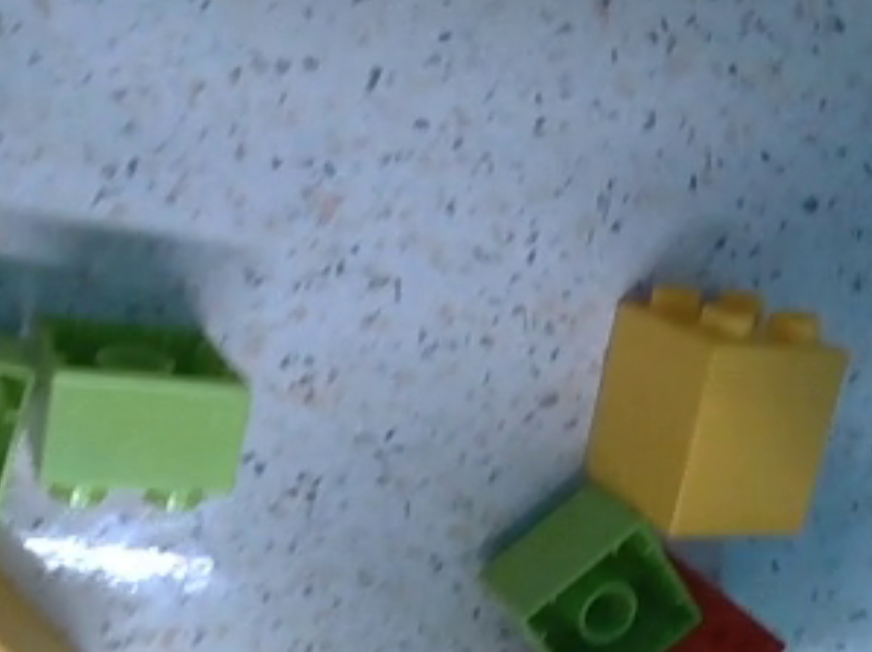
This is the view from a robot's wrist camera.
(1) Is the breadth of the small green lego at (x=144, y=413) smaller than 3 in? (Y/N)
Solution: Y
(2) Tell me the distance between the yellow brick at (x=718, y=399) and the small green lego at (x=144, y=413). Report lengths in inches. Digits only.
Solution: 4.2
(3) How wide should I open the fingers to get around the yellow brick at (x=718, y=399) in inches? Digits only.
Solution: 1.7
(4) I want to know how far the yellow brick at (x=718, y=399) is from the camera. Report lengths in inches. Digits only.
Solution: 8.2
